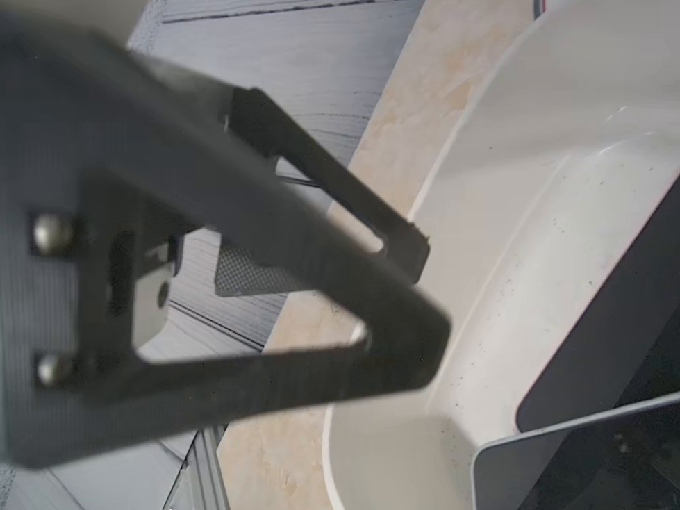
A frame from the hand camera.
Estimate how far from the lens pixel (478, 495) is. I'd say 0.234 m.
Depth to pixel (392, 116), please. Approximately 0.522 m.
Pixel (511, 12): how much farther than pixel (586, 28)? Around 0.171 m deeper.
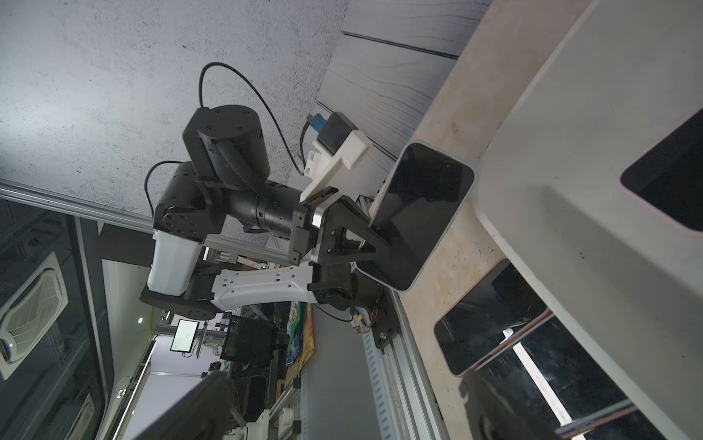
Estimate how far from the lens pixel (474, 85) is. I'd say 0.420 m.
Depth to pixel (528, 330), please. Approximately 0.255 m.
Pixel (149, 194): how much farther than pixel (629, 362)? Around 0.474 m deeper.
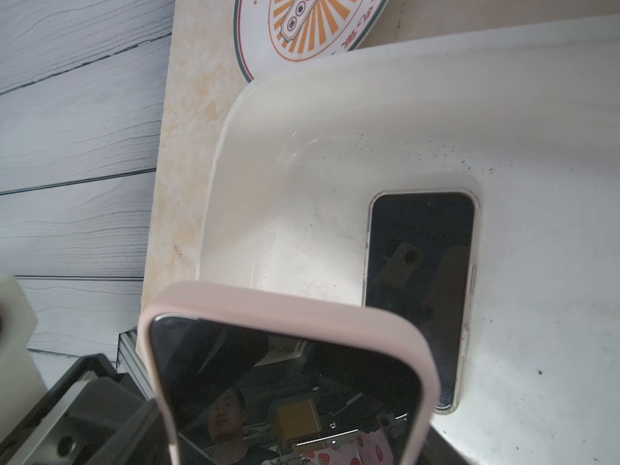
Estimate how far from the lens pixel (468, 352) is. I'd say 0.207 m.
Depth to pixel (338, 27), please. Approximately 0.258 m.
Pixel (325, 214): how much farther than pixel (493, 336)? Around 0.073 m deeper.
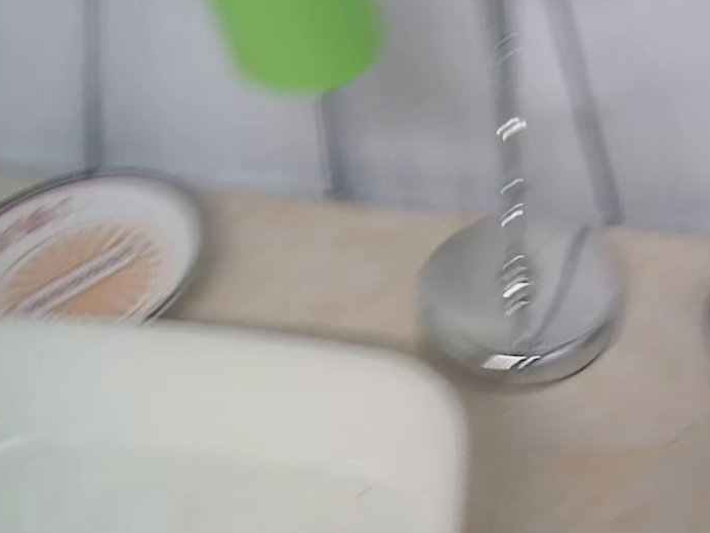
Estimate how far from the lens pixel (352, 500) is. I'd say 0.401 m.
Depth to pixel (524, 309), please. Approximately 0.450 m.
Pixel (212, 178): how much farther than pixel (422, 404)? Around 0.308 m deeper.
